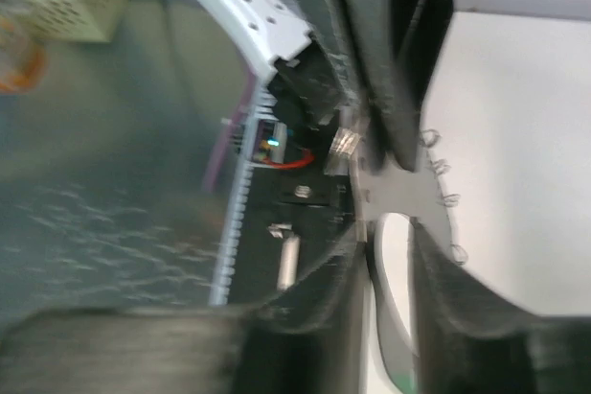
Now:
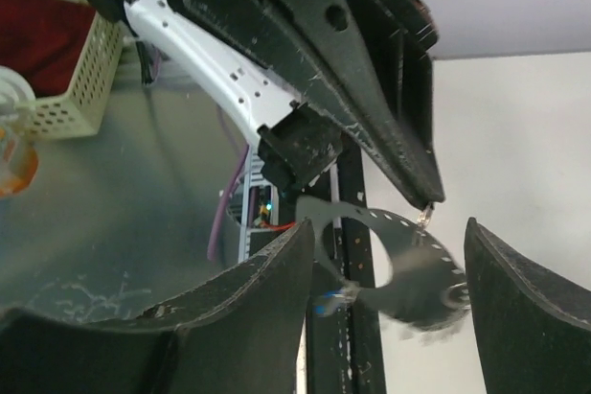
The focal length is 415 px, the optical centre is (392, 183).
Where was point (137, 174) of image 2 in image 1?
[145, 90]
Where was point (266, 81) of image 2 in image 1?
[281, 6]
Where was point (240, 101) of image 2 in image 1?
[252, 26]
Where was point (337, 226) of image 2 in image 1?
[340, 173]
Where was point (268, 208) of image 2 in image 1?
[271, 144]
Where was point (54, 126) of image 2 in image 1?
[63, 26]
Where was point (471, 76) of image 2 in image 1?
[510, 35]
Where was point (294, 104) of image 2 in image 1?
[312, 34]
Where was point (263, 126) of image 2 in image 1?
[278, 57]
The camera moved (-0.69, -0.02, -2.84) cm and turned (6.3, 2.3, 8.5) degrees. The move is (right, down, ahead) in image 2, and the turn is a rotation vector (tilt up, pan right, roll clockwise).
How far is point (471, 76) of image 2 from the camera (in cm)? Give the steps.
Match in image 1: (510, 35)
Lens distortion: small
With the camera's turn undone = (510, 35) rotated by (-6.3, -2.3, -8.5) degrees = (470, 72)
Parallax in y = 72 − 76 = -4 px, too small to triangulate
Depth ≈ 70.2 cm
